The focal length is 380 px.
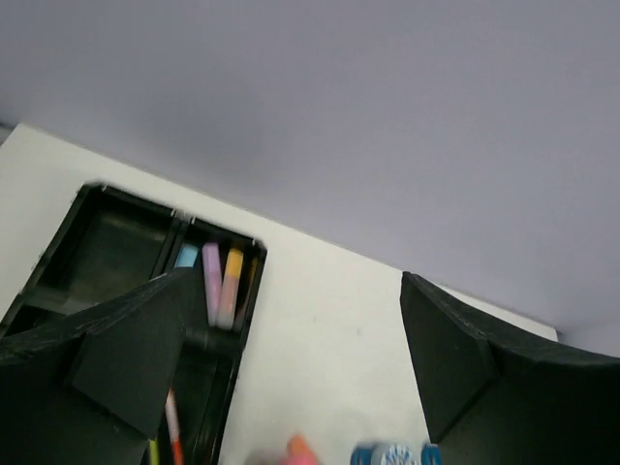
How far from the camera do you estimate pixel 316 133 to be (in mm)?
468

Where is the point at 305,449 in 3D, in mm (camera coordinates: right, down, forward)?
(-6, 277, 491)

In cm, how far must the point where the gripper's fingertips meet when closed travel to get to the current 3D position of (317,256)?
49.9

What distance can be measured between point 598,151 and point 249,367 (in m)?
0.502

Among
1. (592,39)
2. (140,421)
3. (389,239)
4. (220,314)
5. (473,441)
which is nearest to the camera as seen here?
(473,441)

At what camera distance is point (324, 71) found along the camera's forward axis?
39.2 cm

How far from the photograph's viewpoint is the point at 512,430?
0.068 m

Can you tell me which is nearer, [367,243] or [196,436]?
[196,436]

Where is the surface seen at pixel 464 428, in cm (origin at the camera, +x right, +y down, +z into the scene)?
(3.6, 4.4, 8.7)

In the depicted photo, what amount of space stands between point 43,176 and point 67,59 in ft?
0.548

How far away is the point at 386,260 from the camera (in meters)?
0.706

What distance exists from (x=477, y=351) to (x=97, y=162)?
597mm

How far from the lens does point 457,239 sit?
61.8 centimetres

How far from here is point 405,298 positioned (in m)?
0.140

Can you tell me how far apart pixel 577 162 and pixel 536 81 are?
13.8 centimetres

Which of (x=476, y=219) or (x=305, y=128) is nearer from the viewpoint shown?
(x=305, y=128)

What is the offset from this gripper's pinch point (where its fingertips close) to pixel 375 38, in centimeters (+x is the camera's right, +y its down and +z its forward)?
(6.7, -20.2, 20.4)

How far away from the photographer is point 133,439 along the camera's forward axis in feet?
0.333

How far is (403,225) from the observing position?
0.606m

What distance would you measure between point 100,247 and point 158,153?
0.502 feet

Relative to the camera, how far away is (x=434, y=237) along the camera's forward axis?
24.49 inches

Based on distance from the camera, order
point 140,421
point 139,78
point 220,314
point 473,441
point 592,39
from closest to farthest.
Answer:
point 473,441
point 140,421
point 592,39
point 139,78
point 220,314

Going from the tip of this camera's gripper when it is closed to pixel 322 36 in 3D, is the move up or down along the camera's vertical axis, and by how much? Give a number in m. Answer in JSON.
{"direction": "up", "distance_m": 0.207}

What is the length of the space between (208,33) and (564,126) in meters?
0.383

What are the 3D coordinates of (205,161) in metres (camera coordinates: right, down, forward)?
(-0.149, -0.107, 0.545)

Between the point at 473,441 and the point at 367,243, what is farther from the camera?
the point at 367,243

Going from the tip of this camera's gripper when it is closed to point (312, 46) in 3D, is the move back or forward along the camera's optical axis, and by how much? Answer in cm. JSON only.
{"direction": "forward", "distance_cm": 22.1}
